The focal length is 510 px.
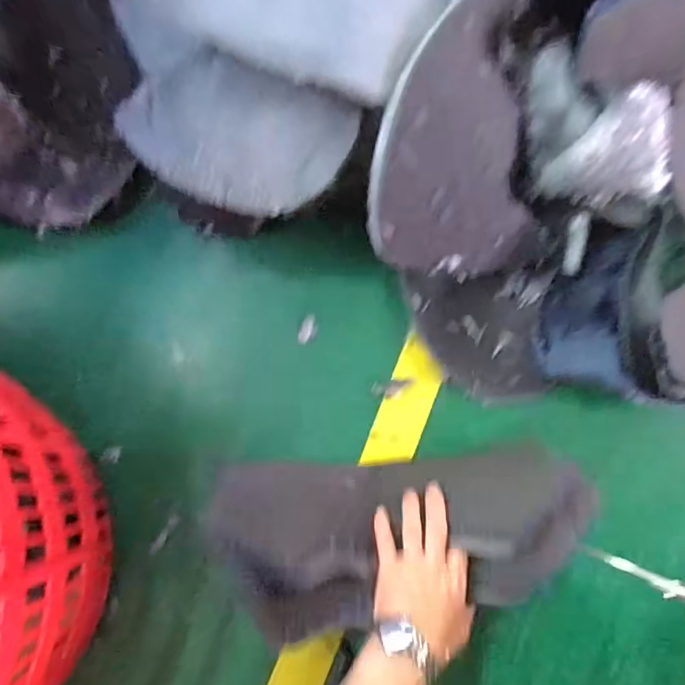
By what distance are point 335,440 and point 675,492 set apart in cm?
33.6

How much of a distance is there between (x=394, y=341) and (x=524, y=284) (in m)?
0.140

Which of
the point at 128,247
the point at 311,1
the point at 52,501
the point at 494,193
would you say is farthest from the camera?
the point at 128,247

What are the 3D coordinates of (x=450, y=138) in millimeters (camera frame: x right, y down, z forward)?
(85, -157, 403)

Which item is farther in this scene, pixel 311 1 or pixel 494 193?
pixel 494 193

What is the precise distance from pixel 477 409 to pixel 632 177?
239 mm

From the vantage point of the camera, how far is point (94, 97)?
53.1 cm

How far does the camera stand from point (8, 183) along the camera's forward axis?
0.548m

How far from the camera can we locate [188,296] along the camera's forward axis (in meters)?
0.557

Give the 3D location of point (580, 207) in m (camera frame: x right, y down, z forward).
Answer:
(0.208, -0.116, 0.441)

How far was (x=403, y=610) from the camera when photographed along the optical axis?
388 millimetres

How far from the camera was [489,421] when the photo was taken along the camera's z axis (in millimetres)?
481

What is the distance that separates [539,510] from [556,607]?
97 millimetres

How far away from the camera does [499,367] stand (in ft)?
1.602

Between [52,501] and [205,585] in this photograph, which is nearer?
[52,501]

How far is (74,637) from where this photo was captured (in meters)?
0.433

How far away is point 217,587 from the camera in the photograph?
0.458 meters

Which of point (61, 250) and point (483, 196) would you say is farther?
point (61, 250)

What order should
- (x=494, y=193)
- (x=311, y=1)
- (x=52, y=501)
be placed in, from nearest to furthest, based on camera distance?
(x=311, y=1) → (x=52, y=501) → (x=494, y=193)

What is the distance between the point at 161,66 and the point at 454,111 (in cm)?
22.7

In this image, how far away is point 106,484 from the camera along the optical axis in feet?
1.681

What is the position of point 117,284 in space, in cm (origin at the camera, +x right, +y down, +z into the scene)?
(-24.1, -6.0, 57.1)

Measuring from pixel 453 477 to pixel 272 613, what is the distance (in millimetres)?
202
